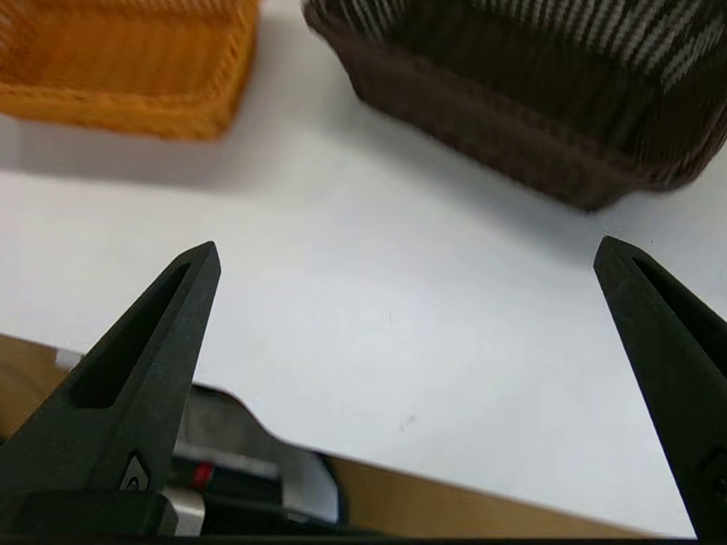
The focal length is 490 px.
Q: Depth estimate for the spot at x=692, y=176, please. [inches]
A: 10.8 in
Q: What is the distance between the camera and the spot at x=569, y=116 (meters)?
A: 0.410 m
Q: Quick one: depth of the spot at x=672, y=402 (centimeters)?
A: 9.0 cm
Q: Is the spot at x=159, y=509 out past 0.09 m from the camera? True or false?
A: false
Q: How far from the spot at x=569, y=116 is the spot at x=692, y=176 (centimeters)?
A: 15.5 cm
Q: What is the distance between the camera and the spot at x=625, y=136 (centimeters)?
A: 40.0 cm
